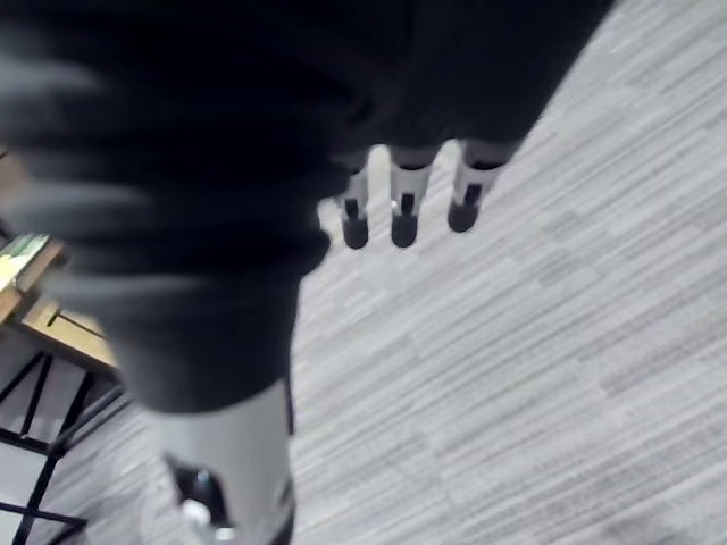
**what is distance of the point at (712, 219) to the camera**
It's 51.5 cm away.

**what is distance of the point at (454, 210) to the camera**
It's 15.4 cm away.

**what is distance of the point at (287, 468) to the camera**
It's 7.5 cm away.

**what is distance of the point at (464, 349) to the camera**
It's 62.9 cm away.

